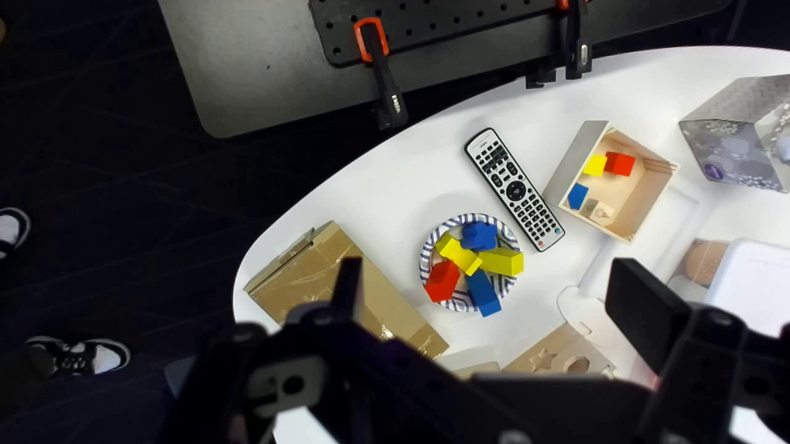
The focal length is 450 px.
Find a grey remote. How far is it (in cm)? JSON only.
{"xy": [486, 150], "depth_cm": 63.8}
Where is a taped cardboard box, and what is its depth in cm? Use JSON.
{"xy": [294, 281], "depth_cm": 61.2}
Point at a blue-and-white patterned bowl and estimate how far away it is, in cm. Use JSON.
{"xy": [459, 304], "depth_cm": 67.7}
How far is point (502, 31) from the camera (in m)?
0.486
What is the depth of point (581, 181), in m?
0.688
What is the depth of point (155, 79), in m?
1.291
